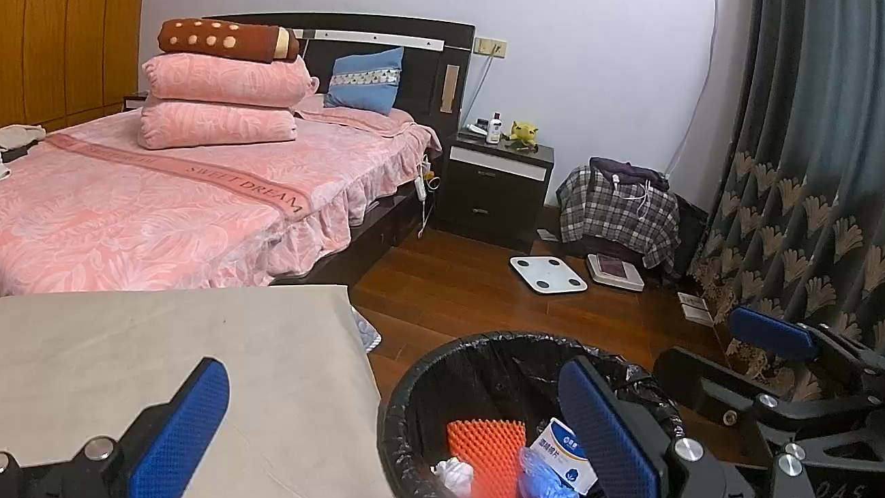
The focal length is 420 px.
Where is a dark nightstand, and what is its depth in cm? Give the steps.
Location: (494, 185)
Edges: (445, 178), (544, 201)
Span in the image = √((544 - 445)² + (201 - 178)²) = 102 px
Physical span ≈ 47.8 cm
Distance = focal length × physical span / span in the image = 420 × 47.8 / 102 = 196.8 cm
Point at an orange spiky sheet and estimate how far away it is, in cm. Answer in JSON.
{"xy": [484, 444], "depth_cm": 45.3}
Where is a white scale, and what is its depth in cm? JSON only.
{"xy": [549, 273], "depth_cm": 177.8}
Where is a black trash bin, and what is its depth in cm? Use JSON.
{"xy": [433, 389], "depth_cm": 46.0}
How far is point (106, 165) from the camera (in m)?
1.124
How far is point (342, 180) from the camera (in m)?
1.294
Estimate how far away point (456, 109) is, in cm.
212.1
